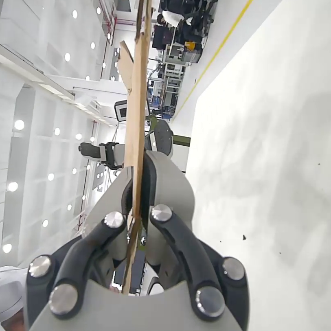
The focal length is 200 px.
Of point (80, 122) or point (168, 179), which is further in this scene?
point (80, 122)

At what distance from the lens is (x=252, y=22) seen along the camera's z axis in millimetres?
1492

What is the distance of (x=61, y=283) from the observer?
59 millimetres

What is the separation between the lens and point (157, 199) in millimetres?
99

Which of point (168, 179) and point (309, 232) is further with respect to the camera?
point (309, 232)

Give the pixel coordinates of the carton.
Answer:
(136, 122)

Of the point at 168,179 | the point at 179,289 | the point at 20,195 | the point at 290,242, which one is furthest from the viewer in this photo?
the point at 20,195

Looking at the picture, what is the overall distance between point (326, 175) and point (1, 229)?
5699 millimetres

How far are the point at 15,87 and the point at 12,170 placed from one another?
1960mm

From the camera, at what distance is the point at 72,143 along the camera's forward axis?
20.186 ft

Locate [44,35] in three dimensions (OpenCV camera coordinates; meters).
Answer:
(-2.809, -3.040, 4.102)

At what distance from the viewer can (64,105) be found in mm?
5616

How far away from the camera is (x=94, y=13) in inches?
219.69

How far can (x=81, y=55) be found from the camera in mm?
5500

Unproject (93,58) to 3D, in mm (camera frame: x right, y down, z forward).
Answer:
(-2329, -3455, 5970)

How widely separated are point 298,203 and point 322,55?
141 millimetres

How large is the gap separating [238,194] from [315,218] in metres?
0.151

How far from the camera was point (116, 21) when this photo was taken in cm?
586.6
